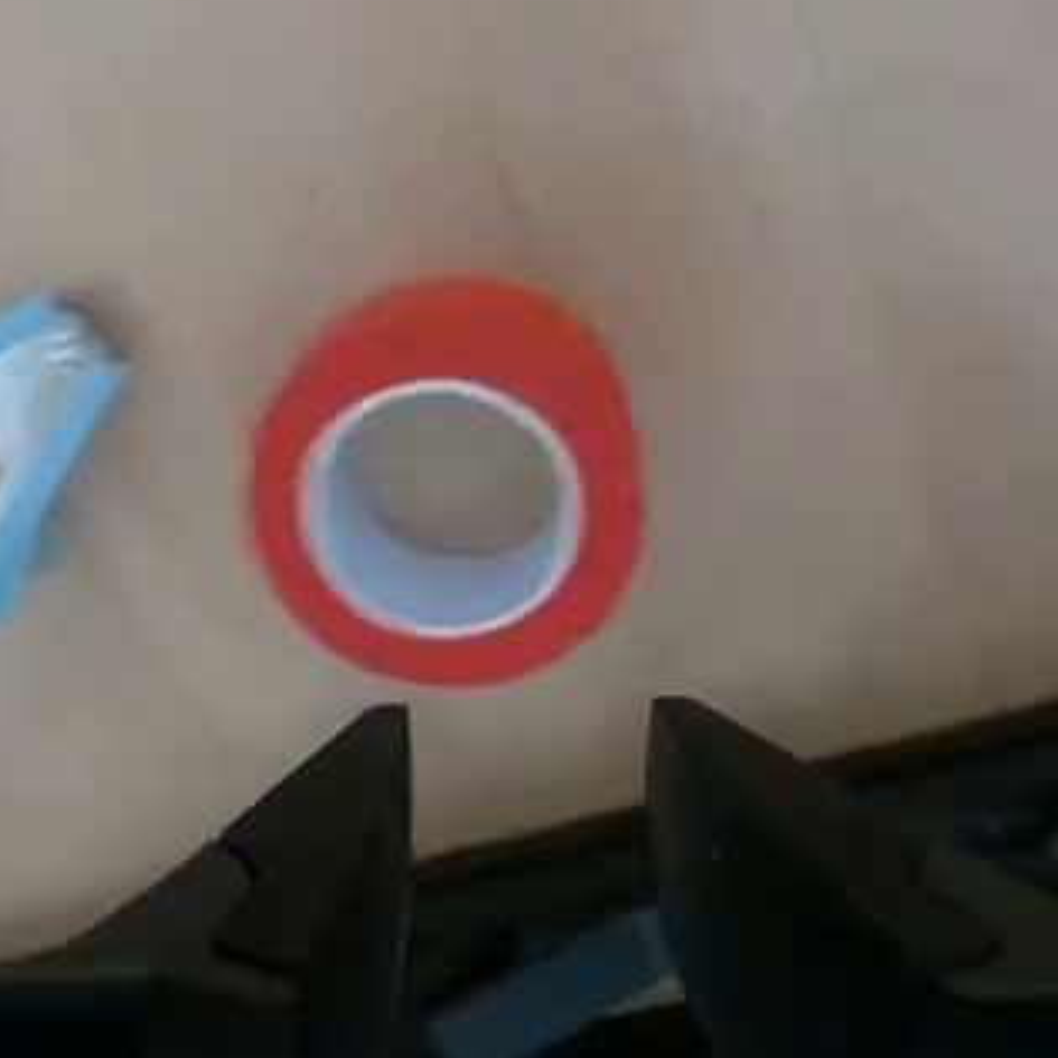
the red tape roll at 451,619 depth (from camera) = 175 mm
required jaw opening for the red tape roll at 451,619 = 58 mm
